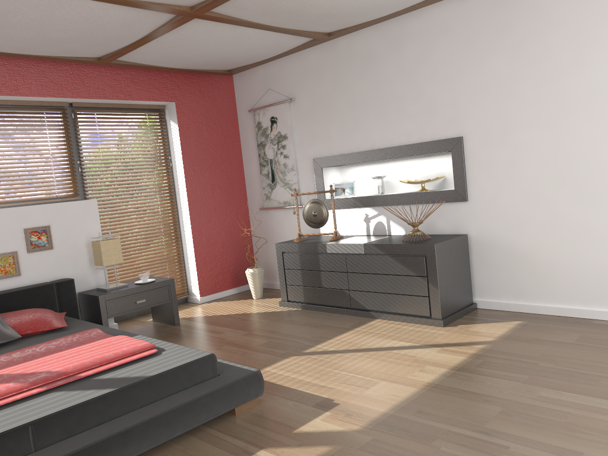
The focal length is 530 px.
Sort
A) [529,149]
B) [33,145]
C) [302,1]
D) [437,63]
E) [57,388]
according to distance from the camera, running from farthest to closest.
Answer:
[33,145] → [437,63] → [529,149] → [302,1] → [57,388]

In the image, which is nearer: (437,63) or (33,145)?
(437,63)

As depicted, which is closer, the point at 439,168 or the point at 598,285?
the point at 598,285

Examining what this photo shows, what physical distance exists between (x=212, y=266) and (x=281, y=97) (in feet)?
6.36

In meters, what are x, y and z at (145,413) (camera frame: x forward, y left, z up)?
(2.39, 0.72, -0.84)

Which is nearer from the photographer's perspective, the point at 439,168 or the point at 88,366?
the point at 88,366

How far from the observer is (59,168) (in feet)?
15.5

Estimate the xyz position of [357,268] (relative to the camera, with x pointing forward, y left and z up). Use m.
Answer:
(4.31, -0.44, -0.33)

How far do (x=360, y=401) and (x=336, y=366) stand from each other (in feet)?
1.78

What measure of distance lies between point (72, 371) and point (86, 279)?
7.07 ft

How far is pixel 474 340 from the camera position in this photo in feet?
11.3

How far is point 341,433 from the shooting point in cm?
239

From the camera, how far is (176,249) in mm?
5561

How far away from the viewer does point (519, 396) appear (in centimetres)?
256

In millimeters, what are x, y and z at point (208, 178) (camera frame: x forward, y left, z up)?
(5652, 1029, 532)

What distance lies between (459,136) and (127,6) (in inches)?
101

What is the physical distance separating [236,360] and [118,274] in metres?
2.09

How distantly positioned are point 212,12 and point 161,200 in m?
2.32

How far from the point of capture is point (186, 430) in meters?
2.46

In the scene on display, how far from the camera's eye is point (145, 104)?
209 inches

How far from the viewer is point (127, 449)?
2.25m

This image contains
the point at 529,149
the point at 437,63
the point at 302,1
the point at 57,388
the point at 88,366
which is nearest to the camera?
the point at 57,388

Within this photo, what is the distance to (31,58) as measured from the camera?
4200 millimetres
